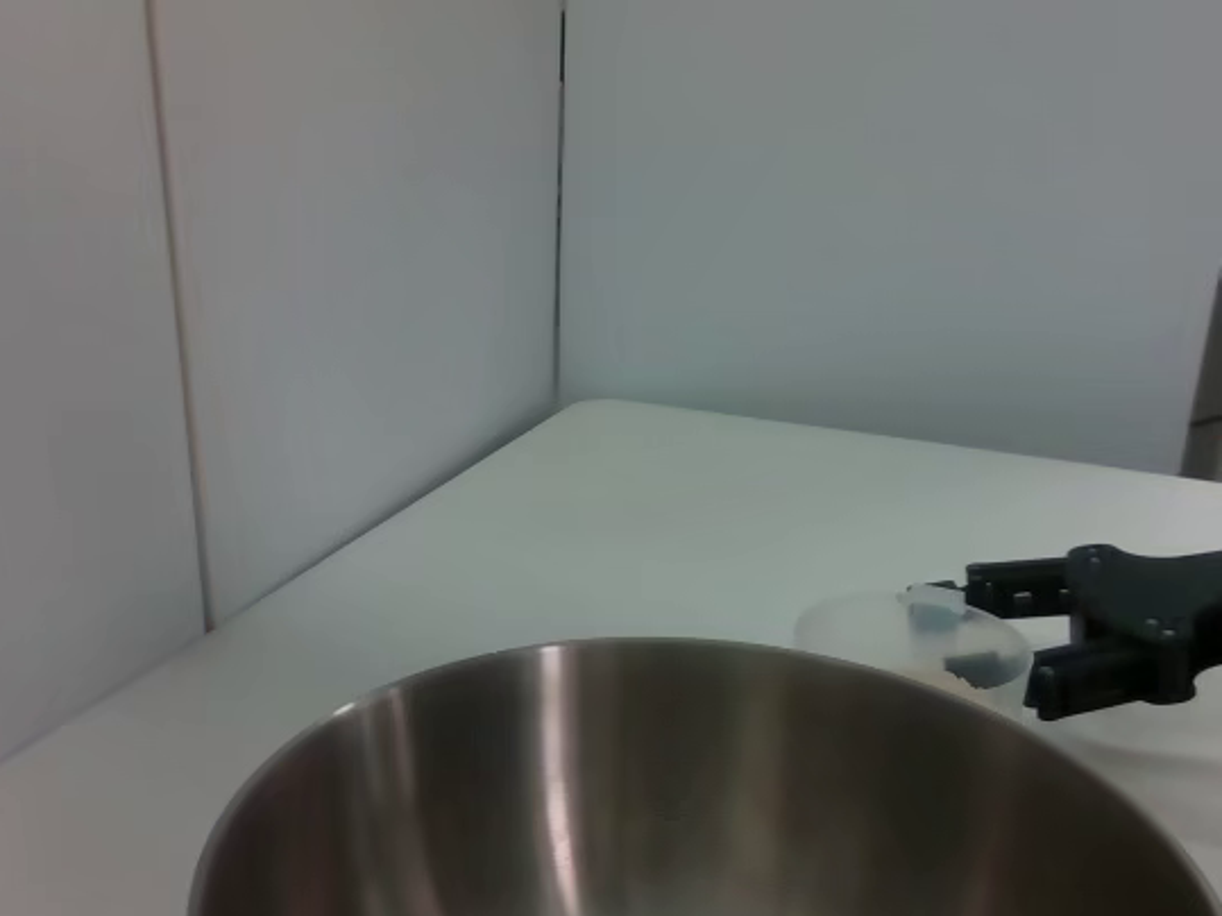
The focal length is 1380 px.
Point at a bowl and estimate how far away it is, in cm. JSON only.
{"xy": [722, 883], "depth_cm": 41.0}
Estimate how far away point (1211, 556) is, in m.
0.496
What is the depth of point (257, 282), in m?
0.599
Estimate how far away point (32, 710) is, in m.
0.524
